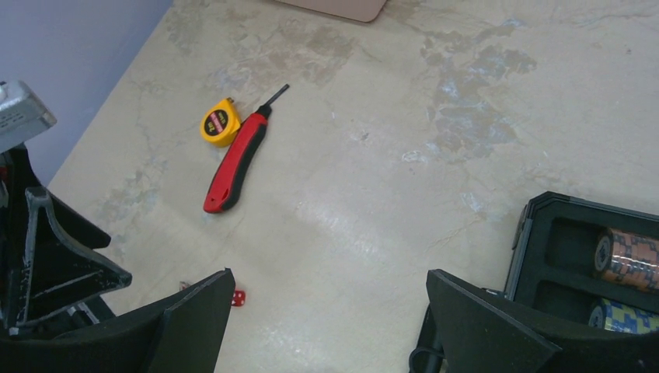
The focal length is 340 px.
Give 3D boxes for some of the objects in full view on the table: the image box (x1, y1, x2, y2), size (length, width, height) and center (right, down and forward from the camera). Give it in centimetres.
red black screwdriver: [204, 84, 289, 213]; [18.7, 3.8, 2.1]; [-10.7, -4.9, 44.4] cm
yellow tape measure: [200, 98, 241, 147]; [5.8, 5.7, 2.1]; [-14.7, -8.3, 47.1] cm

